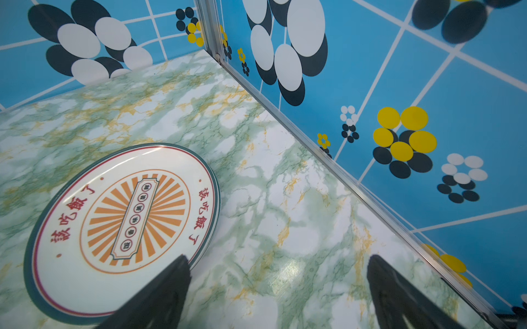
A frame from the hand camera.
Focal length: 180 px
[request] Say how far the tool tip is from the small plate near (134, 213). Tell me briefly.
[reply] Roughly 202 millimeters.
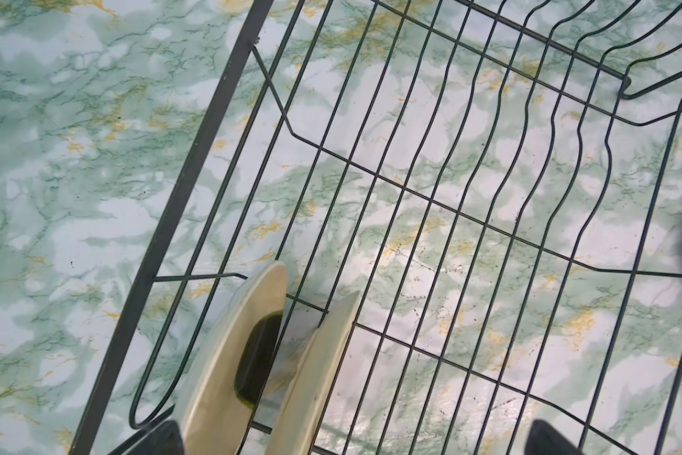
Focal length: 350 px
[request] Say how far the tool tip is from the tan plate near (296, 424). Tell me briefly.
[reply] Roughly 83 millimeters.
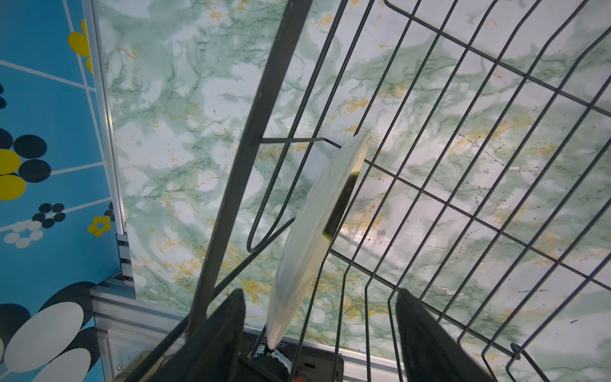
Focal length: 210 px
[request] Say how far the tool tip is from the dish rack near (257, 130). Tell me briefly.
[reply] Roughly 74 millimeters.
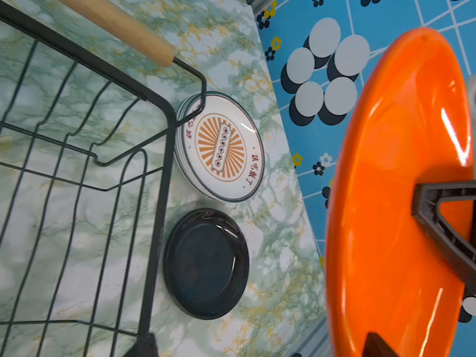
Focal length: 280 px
[request] Say how far the tool tip is from the dish rack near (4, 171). Tell me briefly.
[reply] Roughly 331 millimeters.
